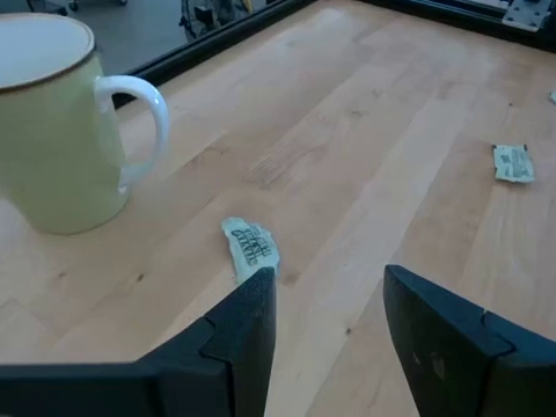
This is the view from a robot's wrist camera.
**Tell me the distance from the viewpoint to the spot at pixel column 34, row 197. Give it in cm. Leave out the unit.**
24.0

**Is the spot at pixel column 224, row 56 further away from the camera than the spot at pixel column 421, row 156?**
Yep

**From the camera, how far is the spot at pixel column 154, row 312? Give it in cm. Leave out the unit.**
23.1

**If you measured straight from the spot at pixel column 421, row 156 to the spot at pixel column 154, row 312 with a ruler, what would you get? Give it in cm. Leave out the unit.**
26.0

